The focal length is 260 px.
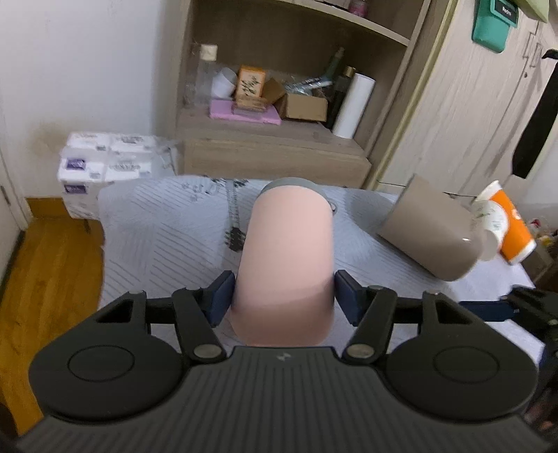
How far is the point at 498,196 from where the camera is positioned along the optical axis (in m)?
0.313

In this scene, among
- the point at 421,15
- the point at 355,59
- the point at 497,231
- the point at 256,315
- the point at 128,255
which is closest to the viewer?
the point at 256,315

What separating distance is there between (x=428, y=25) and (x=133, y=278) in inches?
26.22

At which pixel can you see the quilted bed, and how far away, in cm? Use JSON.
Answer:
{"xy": [167, 243], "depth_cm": 18.9}

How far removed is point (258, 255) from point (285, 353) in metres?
0.075

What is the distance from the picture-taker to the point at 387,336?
0.064 meters

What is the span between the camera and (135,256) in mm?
171

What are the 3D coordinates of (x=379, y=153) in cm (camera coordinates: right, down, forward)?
(24.2, -15.3, 60.4)

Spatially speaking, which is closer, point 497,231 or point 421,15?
point 497,231

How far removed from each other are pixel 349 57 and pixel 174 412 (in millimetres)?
817

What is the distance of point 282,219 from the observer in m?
0.145

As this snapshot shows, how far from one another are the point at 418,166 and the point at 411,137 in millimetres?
105

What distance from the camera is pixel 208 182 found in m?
0.250

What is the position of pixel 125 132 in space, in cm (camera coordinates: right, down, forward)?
(-55.3, -29.1, 76.7)

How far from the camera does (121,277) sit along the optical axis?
0.156 meters

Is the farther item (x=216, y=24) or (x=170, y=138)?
(x=216, y=24)

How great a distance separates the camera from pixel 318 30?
0.614 meters

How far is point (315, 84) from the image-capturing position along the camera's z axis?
67.5cm
